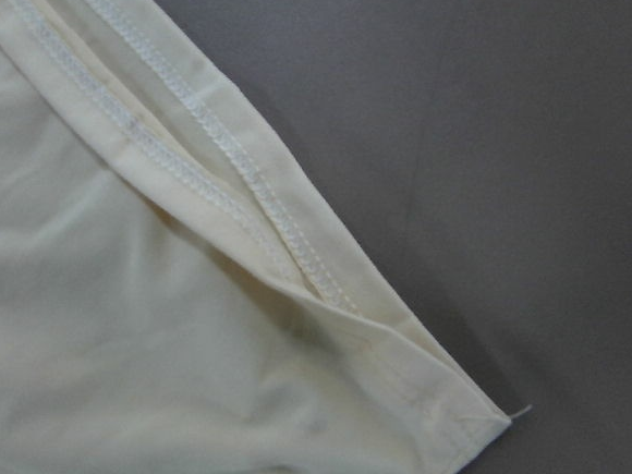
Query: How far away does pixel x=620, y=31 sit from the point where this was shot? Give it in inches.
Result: I'd say 7.1 inches.
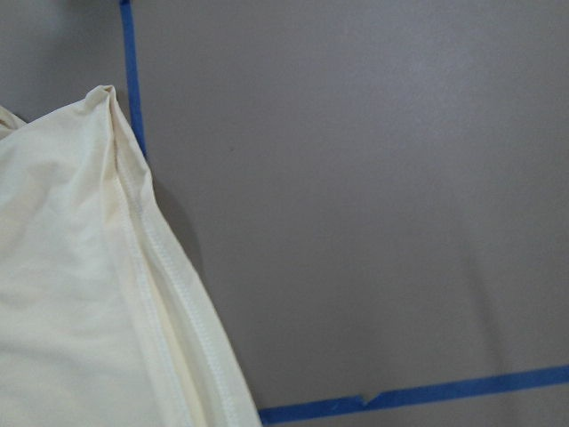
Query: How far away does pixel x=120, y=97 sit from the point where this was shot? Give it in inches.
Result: I'd say 13.4 inches.
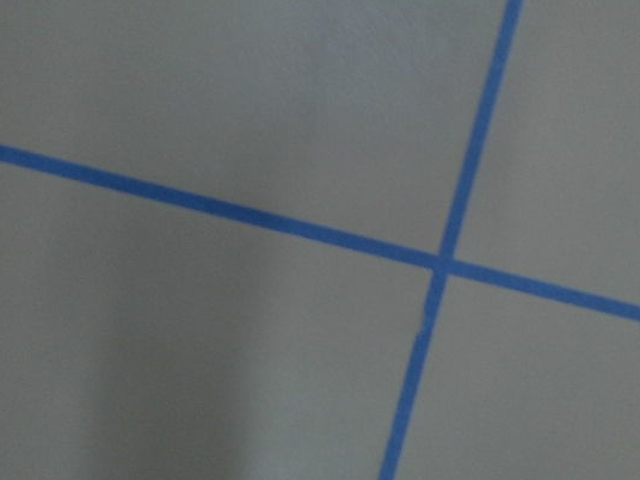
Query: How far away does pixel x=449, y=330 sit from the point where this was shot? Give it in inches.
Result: I'd say 13.5 inches.
